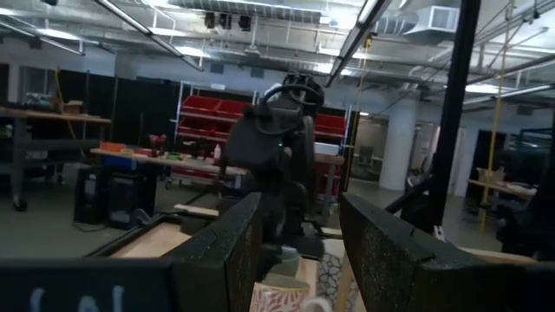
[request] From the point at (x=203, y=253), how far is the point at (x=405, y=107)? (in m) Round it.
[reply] roughly 5.54 m
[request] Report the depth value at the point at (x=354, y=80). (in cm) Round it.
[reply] roughly 499 cm
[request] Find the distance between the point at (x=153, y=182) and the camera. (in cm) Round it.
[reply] roughly 339 cm
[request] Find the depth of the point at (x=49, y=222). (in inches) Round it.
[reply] roughly 122 in
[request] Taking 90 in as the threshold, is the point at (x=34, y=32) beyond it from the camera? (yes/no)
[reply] yes
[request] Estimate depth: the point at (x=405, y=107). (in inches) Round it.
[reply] roughly 198 in
